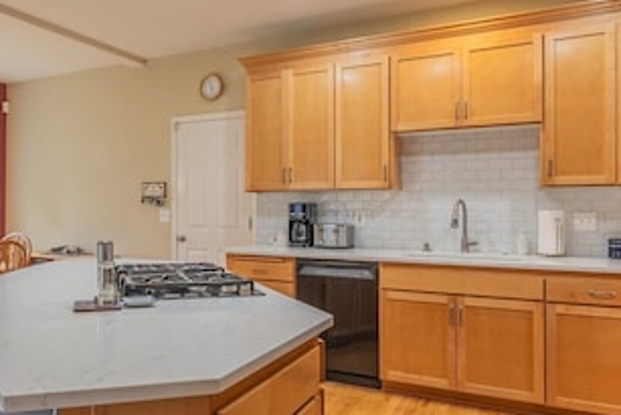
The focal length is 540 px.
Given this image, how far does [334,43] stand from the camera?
4075mm

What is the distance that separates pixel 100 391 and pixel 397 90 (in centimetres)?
335

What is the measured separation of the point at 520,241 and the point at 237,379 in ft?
10.4

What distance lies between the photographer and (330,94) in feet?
13.4

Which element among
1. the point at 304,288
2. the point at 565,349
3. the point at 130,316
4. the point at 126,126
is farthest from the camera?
the point at 126,126

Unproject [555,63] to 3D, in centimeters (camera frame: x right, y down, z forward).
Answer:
(144, -87, 356)

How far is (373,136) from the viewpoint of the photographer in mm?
3987

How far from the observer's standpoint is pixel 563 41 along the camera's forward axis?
3.53 metres

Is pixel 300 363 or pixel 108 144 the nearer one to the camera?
pixel 300 363

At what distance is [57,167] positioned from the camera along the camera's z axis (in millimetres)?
5637

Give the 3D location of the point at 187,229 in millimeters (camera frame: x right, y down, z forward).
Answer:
(-1209, 212, 5019)

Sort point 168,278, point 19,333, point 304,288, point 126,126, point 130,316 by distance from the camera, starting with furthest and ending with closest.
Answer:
point 126,126, point 304,288, point 168,278, point 130,316, point 19,333

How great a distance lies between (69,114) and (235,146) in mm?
2157

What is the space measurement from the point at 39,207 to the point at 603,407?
5.39 meters

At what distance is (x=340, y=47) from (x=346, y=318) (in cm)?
195

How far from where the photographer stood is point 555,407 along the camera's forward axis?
10.9ft

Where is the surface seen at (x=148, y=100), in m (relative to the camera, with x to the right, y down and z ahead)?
(-1.64, -1.07, 5.19)

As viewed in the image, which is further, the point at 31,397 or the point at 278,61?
the point at 278,61

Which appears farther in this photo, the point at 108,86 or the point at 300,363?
the point at 108,86

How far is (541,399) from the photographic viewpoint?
3.32 meters

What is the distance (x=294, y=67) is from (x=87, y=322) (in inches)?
124

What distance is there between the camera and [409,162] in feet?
13.7

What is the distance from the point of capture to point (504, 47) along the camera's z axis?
3.67 meters
